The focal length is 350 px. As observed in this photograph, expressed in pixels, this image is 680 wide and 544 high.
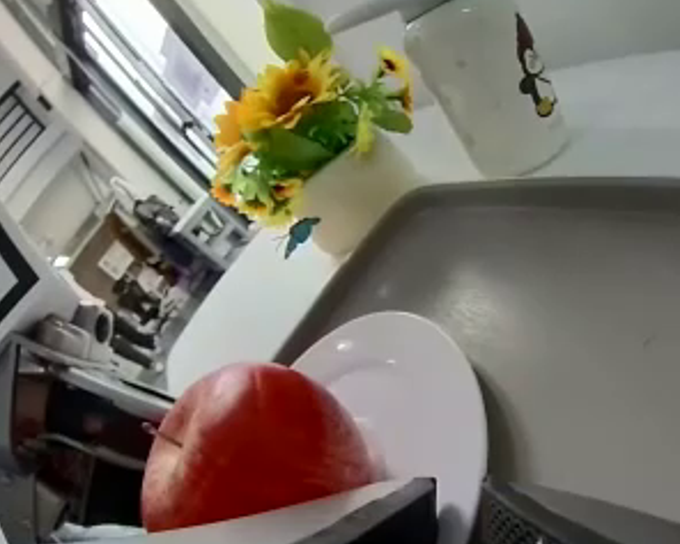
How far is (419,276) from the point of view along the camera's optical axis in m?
0.20

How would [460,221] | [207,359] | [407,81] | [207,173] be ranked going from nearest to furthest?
[460,221]
[407,81]
[207,359]
[207,173]

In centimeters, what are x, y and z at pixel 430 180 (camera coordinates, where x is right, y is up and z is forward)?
(8.4, 9.0, 32.6)

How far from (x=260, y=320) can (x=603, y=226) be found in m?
0.34

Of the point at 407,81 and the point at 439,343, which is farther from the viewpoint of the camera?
the point at 407,81

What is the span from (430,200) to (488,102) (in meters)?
0.08

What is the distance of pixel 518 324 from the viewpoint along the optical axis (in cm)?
13.0

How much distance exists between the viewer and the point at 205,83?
181.0 cm

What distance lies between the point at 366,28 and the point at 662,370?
72.6 centimetres

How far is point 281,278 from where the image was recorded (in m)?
0.43

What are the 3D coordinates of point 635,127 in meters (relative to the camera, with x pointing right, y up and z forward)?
(0.195, 0.111, 0.178)

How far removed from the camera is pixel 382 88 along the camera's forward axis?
0.849 feet

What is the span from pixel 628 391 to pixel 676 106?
0.759ft

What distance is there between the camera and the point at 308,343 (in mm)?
237

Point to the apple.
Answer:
[258,448]

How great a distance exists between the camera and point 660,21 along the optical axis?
0.853 ft

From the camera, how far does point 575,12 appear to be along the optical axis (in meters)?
0.34

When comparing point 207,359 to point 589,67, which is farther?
point 207,359
